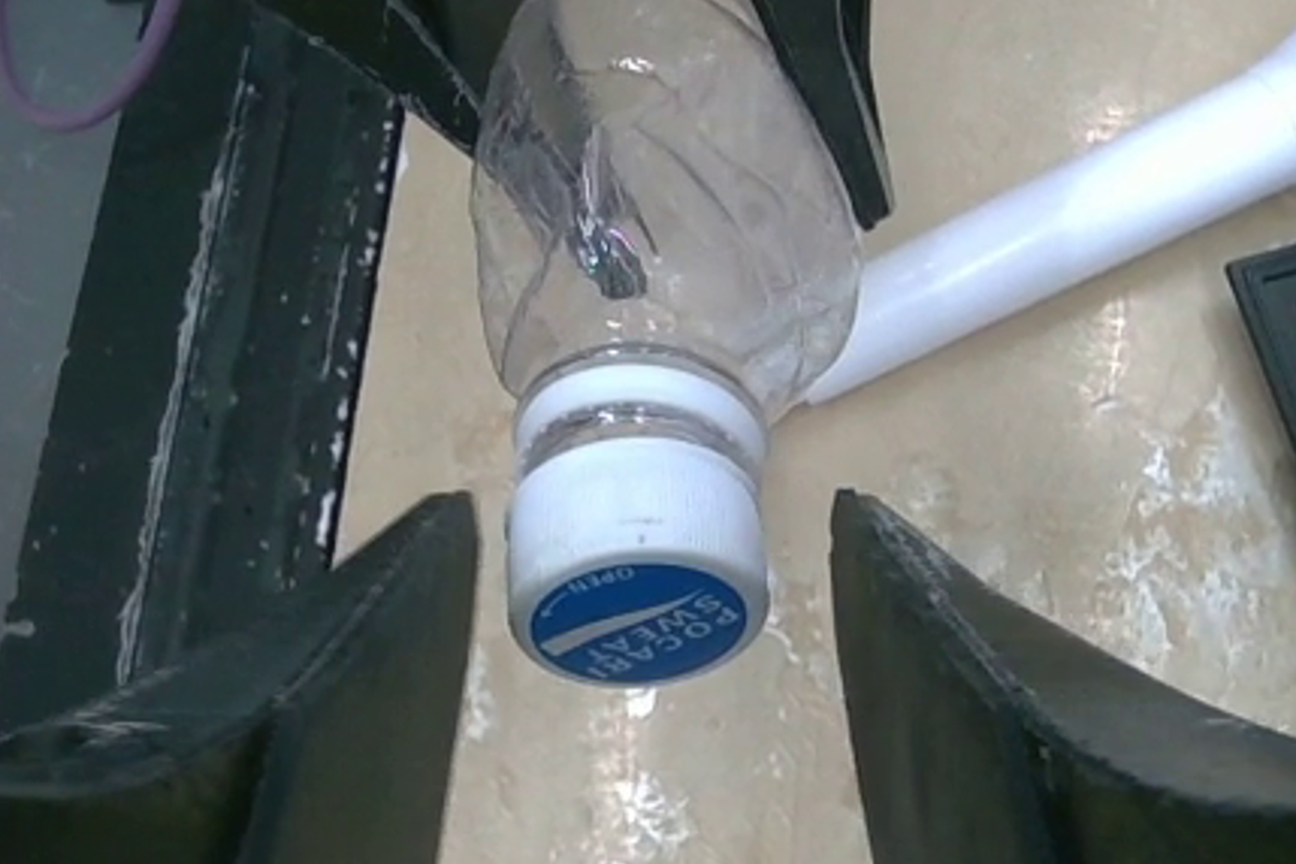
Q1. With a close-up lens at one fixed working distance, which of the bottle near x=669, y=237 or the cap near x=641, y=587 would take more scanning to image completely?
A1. The bottle.

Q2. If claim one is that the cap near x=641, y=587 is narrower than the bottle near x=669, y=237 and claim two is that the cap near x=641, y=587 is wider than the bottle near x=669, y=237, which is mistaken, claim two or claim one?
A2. Claim two.

